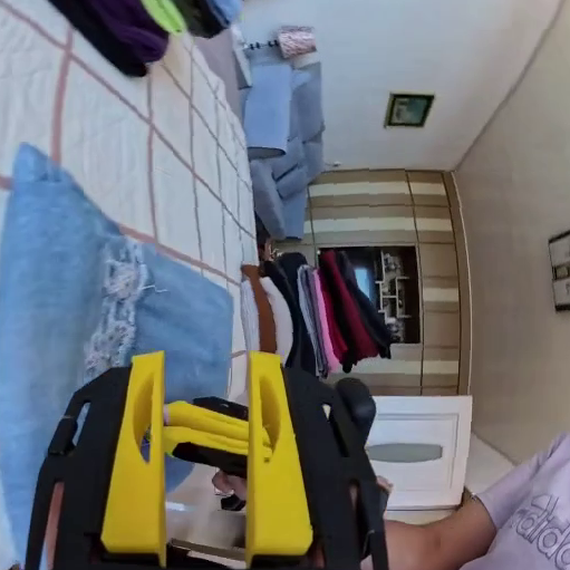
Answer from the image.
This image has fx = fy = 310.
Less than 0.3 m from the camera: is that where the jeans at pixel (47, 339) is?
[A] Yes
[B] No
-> [A] Yes
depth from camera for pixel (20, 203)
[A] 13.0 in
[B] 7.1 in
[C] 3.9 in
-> [B] 7.1 in
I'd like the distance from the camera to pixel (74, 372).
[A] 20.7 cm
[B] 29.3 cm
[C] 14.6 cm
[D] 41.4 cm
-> [A] 20.7 cm
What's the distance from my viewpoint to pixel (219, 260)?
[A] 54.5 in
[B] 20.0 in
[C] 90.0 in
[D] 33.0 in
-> [D] 33.0 in
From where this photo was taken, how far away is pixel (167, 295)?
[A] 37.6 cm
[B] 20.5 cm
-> [A] 37.6 cm
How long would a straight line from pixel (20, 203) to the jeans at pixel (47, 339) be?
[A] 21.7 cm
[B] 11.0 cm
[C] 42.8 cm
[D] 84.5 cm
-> [B] 11.0 cm
